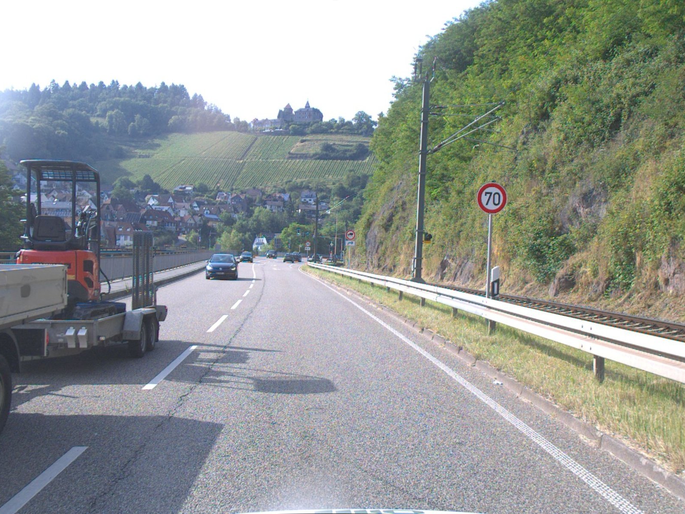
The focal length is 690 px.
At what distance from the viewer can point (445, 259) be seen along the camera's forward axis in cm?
4973

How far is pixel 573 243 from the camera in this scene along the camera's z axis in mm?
31163

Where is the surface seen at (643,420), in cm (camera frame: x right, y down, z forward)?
(236, 122, 546)

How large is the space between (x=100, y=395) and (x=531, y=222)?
29.5 m

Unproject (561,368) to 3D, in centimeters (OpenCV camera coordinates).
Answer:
(246, 119, 780)

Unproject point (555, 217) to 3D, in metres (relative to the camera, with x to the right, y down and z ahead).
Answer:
(10.23, -1.81, 33.41)

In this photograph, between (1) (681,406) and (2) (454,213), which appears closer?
(1) (681,406)

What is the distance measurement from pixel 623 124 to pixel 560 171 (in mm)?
3915

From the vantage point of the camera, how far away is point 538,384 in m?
7.41

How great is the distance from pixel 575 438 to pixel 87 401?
477 centimetres

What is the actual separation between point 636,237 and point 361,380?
19.5 metres

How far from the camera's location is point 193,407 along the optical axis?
686cm

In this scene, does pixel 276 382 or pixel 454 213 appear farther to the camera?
pixel 454 213

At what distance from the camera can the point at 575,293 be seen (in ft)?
97.7

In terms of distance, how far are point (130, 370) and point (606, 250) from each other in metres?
23.2

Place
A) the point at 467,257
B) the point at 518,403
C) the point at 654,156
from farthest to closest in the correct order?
the point at 467,257, the point at 654,156, the point at 518,403

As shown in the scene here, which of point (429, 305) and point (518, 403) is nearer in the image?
point (518, 403)

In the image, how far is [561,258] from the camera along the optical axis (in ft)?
105

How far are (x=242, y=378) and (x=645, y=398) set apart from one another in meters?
4.54

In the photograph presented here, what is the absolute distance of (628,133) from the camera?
3148 centimetres

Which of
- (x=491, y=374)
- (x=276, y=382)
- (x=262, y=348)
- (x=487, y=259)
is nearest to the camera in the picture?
(x=276, y=382)

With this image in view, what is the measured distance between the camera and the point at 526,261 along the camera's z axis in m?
32.8

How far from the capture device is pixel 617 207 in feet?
90.5
